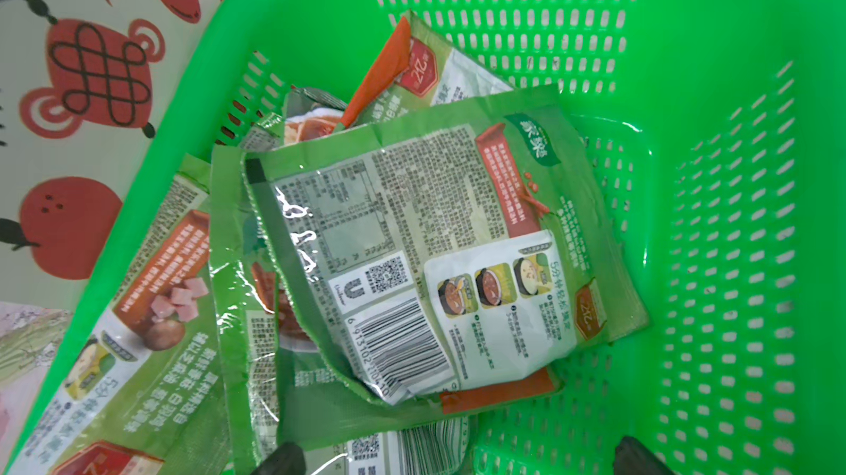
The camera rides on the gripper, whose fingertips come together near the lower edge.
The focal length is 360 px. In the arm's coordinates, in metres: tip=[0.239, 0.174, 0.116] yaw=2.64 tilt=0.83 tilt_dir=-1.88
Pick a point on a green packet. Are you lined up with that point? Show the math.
Green packet: pixel (124, 455)
Spot straight below the gripper: (495, 426)
Error right in the picture ~ -0.125 m
Error up in the picture ~ -0.006 m
Picture right, in the arm's axes = (cos(yaw), sin(yaw)) = (cos(2.64), sin(2.64)) = (-0.877, 0.481)
Picture up, in the arm's axes = (-sin(yaw), cos(yaw)) = (-0.481, -0.877)
Move = error right * picture right + error up * picture up = -0.125 * (-0.877, 0.481) + (-0.006) * (-0.481, -0.877) = (0.113, -0.055) m
Target = tip + move = (0.239, 0.174) + (0.113, -0.055) = (0.352, 0.119) m
Length of the move = sqrt(0.113**2 + (-0.055)**2) = 0.126 m
Lined up (within 0.02 m)? 0.126 >= 0.02, so no
